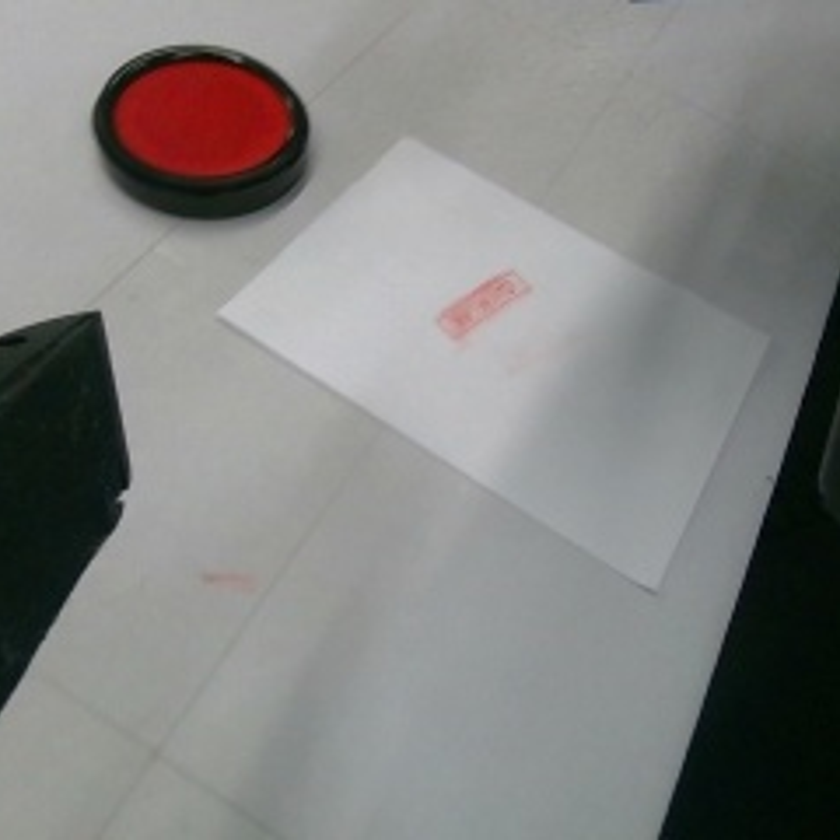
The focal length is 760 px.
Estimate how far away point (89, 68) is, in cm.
26.9
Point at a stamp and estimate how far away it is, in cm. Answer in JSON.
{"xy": [502, 288], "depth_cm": 24.9}
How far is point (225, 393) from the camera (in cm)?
21.4
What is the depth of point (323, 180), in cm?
26.0
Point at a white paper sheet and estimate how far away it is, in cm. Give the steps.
Location: (554, 369)
Edge pixels: (320, 221), (711, 466)
Size in the image = sqrt((711 - 320)^2 + (466 - 221)^2) = 461 px
Actual size: about 14.6 cm
Depth = focal length * actual size / size in the image = 760 * 14.6 / 461 = 24.1 cm
